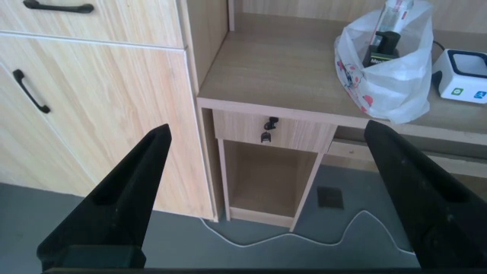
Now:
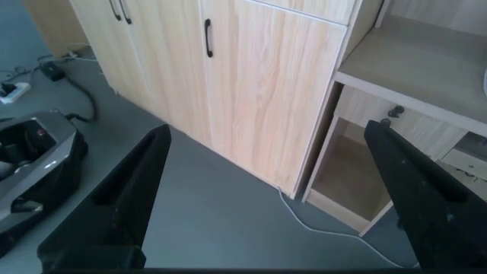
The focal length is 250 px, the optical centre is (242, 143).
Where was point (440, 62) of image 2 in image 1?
[297, 57]
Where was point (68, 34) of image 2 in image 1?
out of view
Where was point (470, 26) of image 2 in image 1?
[314, 12]
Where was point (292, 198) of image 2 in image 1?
[216, 221]
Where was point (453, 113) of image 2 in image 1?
[319, 113]
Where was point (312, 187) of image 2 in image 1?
[230, 205]
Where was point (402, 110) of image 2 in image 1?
[276, 120]
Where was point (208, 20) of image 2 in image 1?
[18, 72]
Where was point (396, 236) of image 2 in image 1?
[321, 217]
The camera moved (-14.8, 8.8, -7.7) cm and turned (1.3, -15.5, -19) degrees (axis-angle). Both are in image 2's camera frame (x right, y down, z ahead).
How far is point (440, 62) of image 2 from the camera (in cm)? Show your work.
In image 1: (297, 57)
Lens distortion: small
Corrected for the turn = (297, 57) rotated by (-1.3, 15.5, 19) degrees = (401, 90)
Shift in x = 401 - 440 = -39 px
Pixels from centre = 401 - 242 = 159 px
Depth = (focal length * move right - pixels from centre * move ahead) / shift = (250 * (-14.8) - 159 * (-7.7)) / (-39) = (-3700 - (-1224.3)) / (-39) = -2475.7 / (-39) = 63.5 cm
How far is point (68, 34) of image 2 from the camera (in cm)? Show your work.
In image 1: out of view, so can't triangulate
Depth by eye: about 151.3 cm
